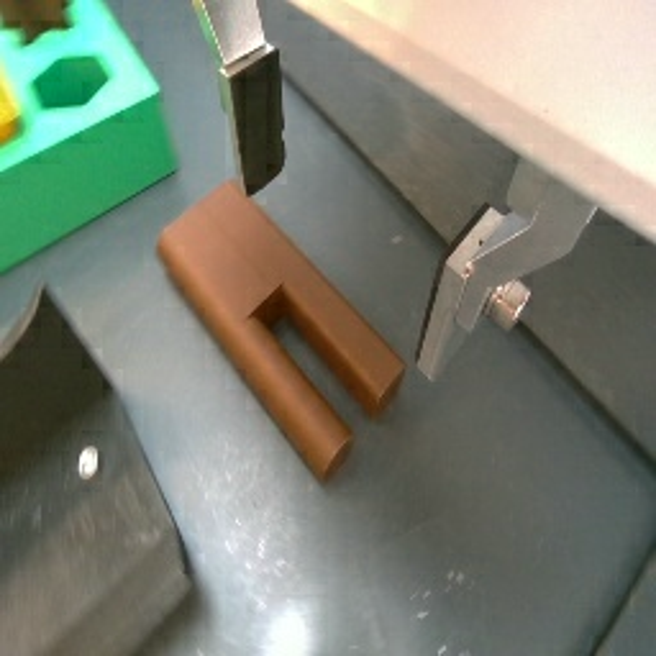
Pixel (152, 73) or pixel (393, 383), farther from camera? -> Pixel (152, 73)
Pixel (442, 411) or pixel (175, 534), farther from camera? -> Pixel (442, 411)
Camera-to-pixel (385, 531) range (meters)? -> 0.196 m
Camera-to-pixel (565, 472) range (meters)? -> 0.209 m
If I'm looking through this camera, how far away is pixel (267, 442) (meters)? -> 0.215 m
